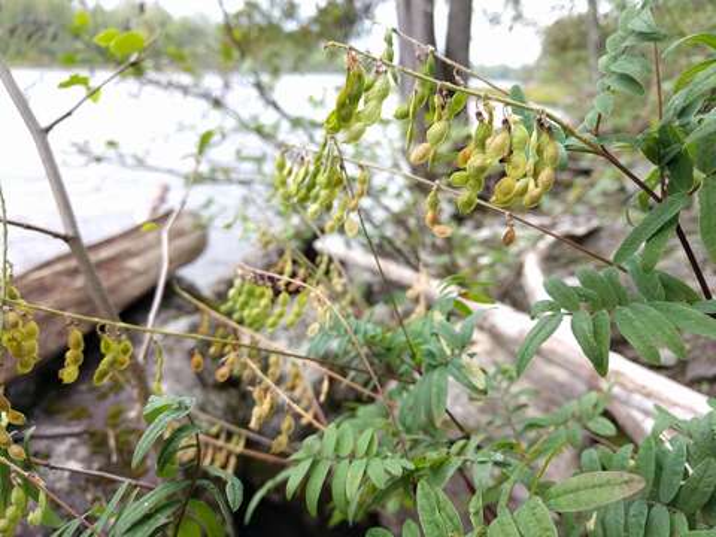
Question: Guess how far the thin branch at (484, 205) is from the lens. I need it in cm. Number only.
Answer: 38.5

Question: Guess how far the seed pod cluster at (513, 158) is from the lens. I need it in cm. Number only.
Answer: 31.1

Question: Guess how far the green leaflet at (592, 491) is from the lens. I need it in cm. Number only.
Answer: 29.2

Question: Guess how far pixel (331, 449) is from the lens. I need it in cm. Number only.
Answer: 39.8

